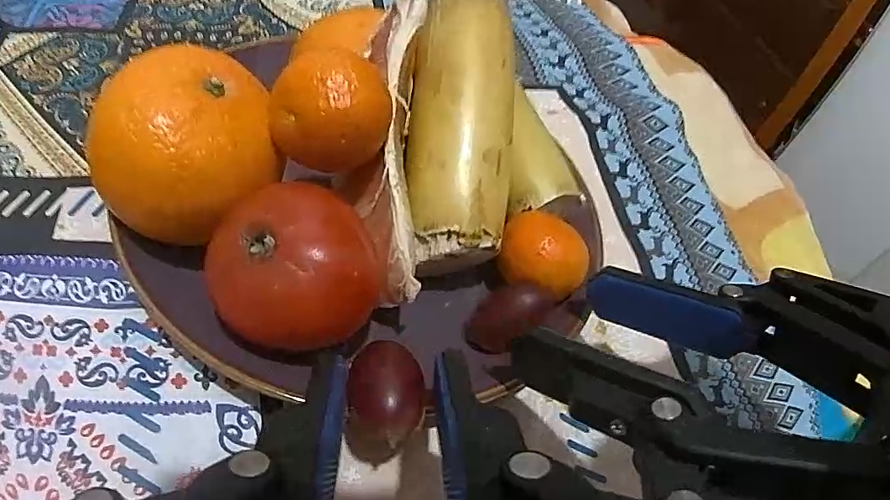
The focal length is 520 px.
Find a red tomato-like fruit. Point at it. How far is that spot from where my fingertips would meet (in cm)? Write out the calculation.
Where the fingertips would meet: pixel (392, 369), depth ≈ 13.1 cm
Red tomato-like fruit: pixel (291, 260), depth ≈ 12.5 cm
Ahead = object depth - fingertip depth = 12.5 - 13.1 = -0.6 cm
Right of the fingertips ≈ -2.5 cm
Down from the fingertips ≈ -2.9 cm
Distance = √(ahead² + right² + down²) = √((-0.6)² + (-2.5)² + (-2.9)²) = 3.9 cm
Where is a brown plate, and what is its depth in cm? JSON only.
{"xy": [165, 275], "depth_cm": 15.2}
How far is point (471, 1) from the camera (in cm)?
18.0
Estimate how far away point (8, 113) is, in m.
0.193
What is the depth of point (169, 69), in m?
0.140
